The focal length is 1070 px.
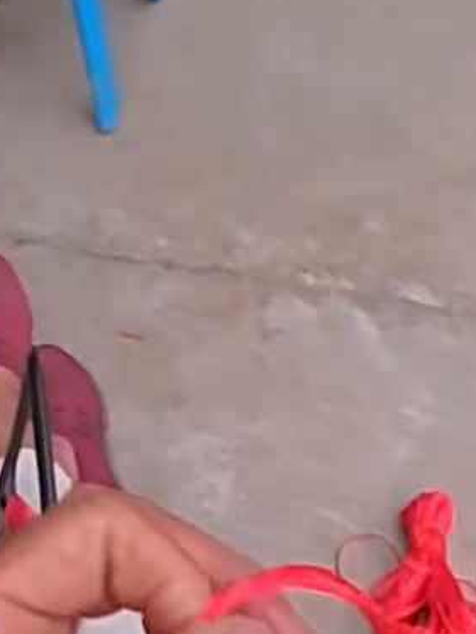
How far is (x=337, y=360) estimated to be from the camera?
1113 millimetres

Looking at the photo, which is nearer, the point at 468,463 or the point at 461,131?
the point at 468,463

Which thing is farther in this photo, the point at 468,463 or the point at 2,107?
the point at 2,107

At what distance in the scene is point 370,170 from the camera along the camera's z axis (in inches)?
51.95

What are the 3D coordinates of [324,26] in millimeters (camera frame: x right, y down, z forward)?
(125, -422, 1556)

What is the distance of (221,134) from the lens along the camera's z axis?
1405 millimetres

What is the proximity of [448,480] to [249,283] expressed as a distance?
332mm

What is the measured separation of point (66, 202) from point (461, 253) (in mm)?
478

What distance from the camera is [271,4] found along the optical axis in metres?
1.619

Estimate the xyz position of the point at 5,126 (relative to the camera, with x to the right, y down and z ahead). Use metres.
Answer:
(-0.311, -0.255, 1.422)

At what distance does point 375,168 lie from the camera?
1.317 m

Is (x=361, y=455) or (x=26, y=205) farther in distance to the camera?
(x=26, y=205)

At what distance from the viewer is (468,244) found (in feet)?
3.989

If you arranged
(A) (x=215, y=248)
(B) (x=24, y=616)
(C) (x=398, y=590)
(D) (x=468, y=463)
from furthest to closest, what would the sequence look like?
(A) (x=215, y=248) > (D) (x=468, y=463) > (C) (x=398, y=590) > (B) (x=24, y=616)

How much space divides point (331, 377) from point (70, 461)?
11.97 inches

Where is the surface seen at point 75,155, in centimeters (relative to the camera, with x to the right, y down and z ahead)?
(-21.1, -21.0, 138.1)

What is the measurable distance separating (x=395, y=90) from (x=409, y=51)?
0.092 metres

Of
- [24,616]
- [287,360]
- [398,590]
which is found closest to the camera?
[24,616]

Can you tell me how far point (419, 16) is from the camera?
154.7 centimetres

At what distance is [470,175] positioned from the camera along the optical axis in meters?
1.295

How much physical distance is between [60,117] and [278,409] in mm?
578

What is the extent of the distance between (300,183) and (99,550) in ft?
3.656

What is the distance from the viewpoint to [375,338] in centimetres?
113.5
